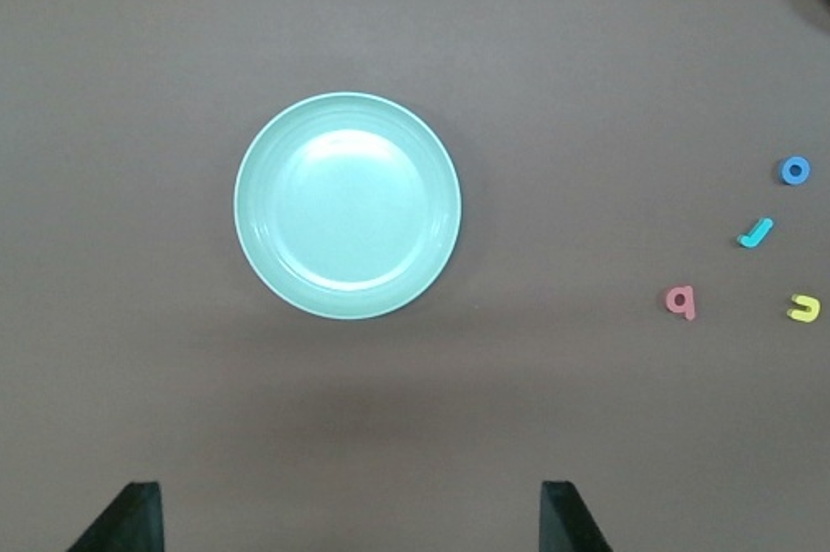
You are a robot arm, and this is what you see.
Query: left or right of the gripper, the green plate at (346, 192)?
Result: Left.
Query: How much more must the gripper move forward for its fingers to be level with the green plate? [cm]
Result: About 42.2 centimetres.
